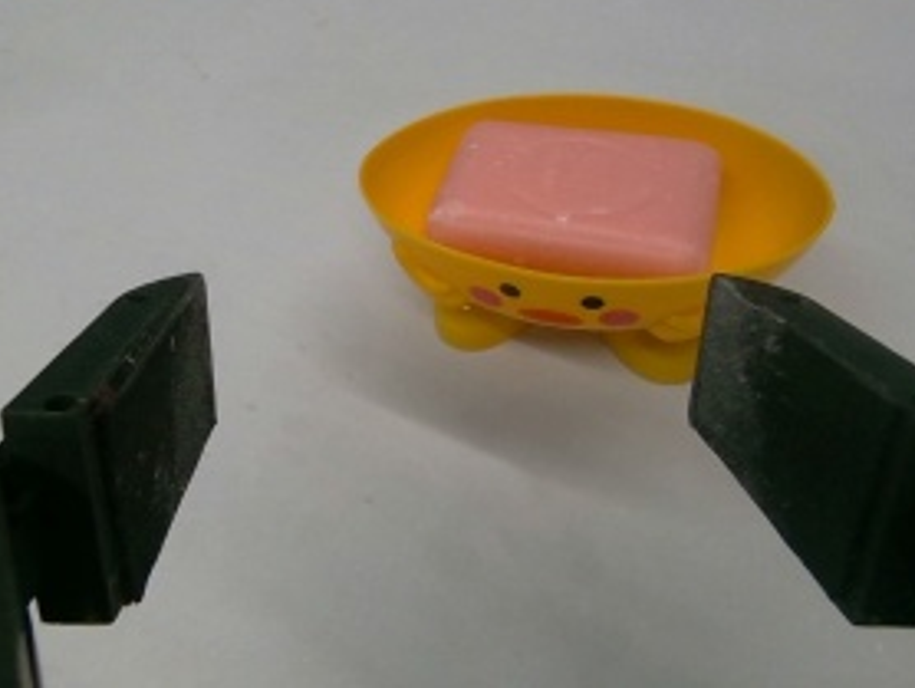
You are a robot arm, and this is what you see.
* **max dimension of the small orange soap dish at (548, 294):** 11.6 cm
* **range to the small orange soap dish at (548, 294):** 18.2 cm
